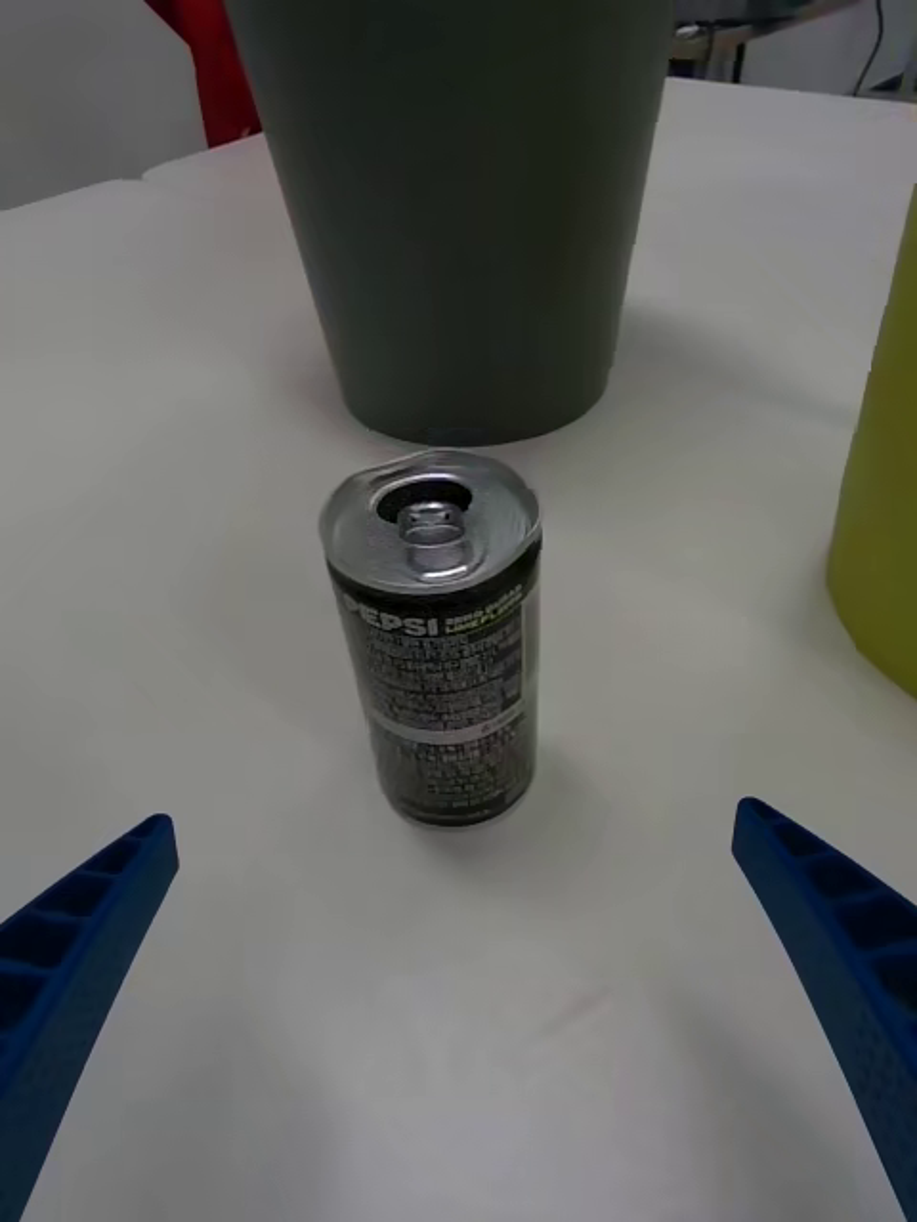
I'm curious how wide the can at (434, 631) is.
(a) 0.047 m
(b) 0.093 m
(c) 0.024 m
(a) 0.047 m

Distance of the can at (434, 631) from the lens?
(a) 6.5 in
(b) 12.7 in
(a) 6.5 in

